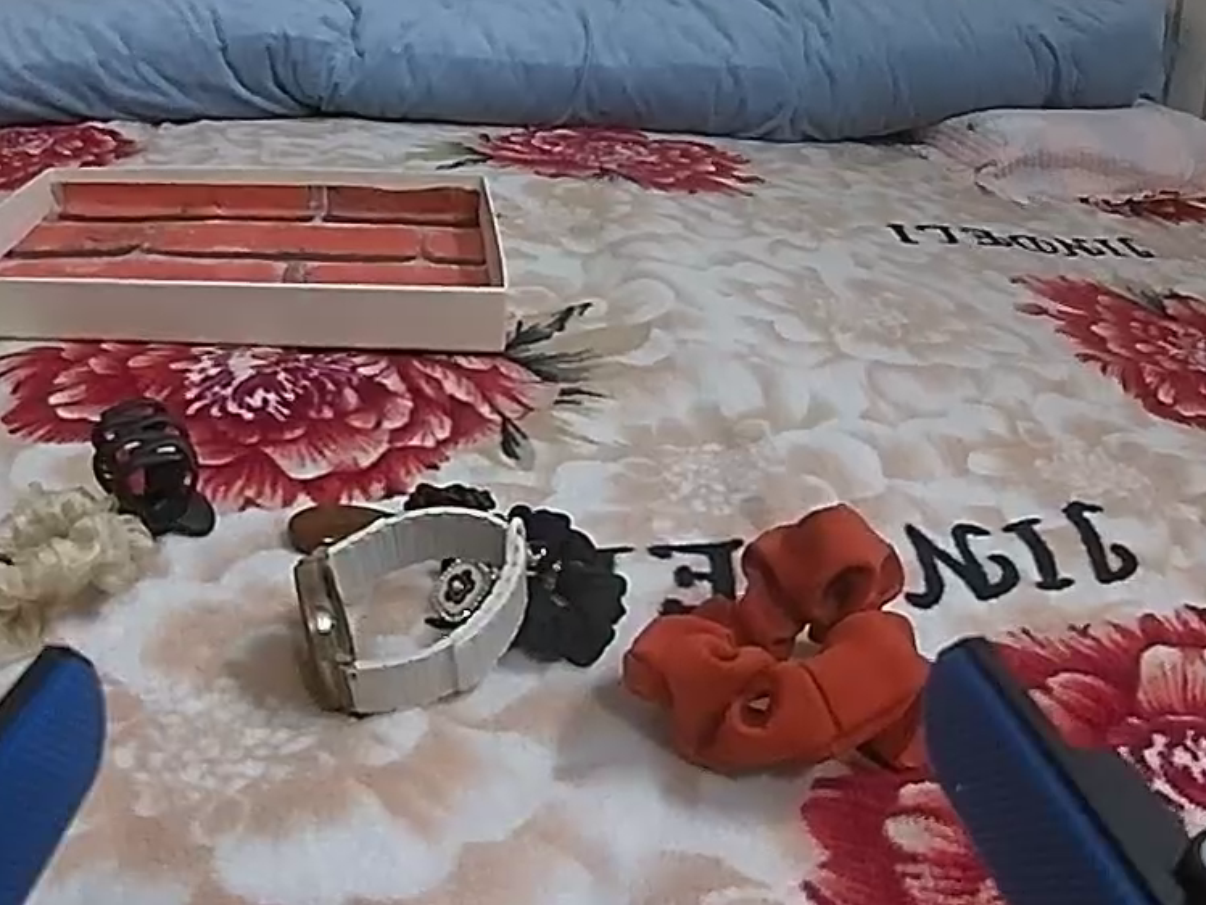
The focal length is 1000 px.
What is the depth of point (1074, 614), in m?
0.31
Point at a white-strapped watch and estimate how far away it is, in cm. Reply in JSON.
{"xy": [348, 681], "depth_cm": 25.8}
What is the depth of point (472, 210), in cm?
71.8
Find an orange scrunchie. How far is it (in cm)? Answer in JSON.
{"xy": [743, 704], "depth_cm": 23.8}
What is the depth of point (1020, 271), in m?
0.68
